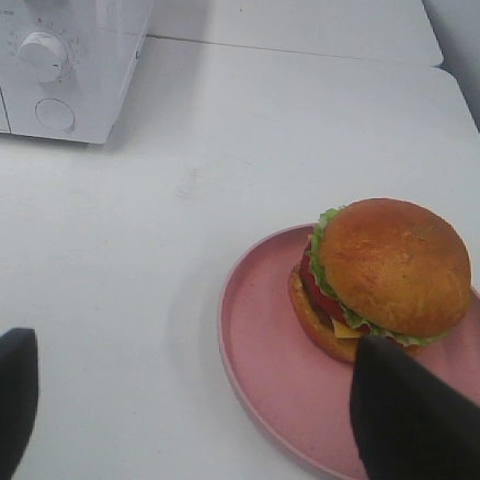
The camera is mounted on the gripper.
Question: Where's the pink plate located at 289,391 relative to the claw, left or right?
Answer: right

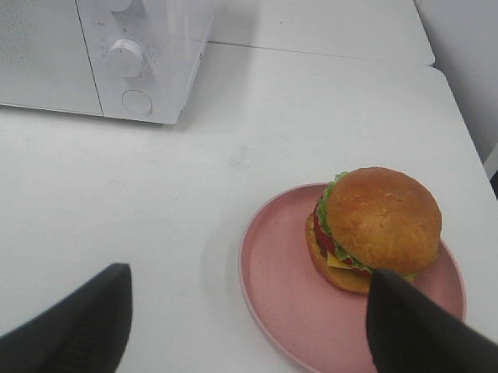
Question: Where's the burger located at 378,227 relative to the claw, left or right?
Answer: right

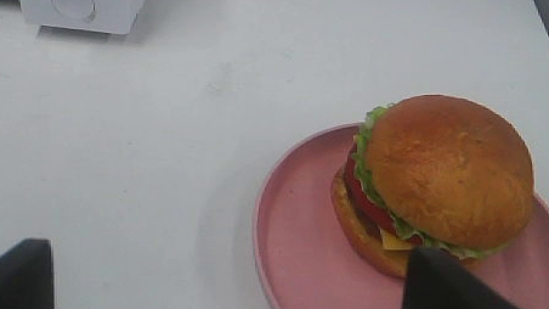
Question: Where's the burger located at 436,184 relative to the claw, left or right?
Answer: right

